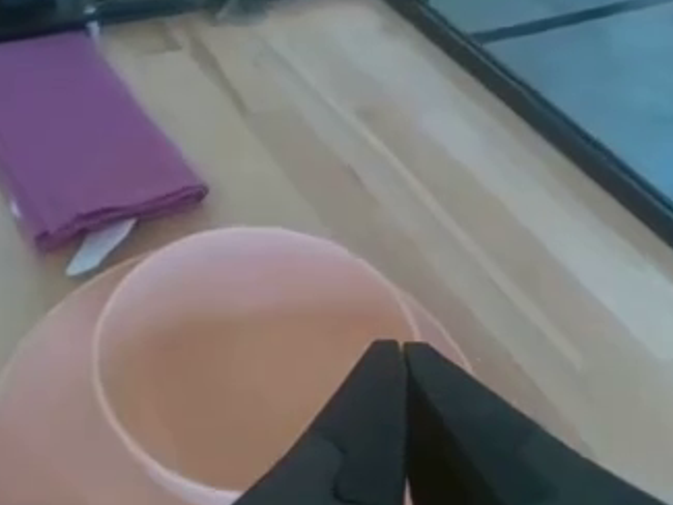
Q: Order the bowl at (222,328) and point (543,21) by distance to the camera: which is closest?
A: The bowl at (222,328) is closer.
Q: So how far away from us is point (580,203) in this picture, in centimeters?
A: Estimated at 55.6 centimeters.
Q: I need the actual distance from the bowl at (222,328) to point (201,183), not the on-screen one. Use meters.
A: Just about 0.125 meters.
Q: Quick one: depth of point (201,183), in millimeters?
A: It's 485 millimeters away.
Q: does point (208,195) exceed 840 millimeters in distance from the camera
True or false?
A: false
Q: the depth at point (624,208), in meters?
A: The depth is 0.559 meters.
